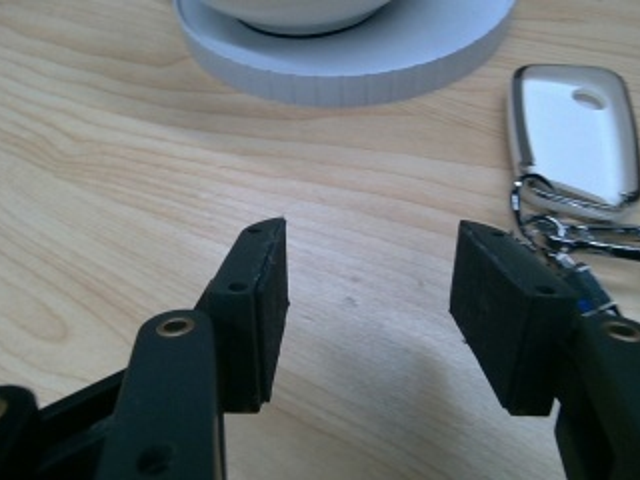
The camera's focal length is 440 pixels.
| breadth of the white key fob | 41 mm |
| viewer distance to the white key fob | 155 mm |
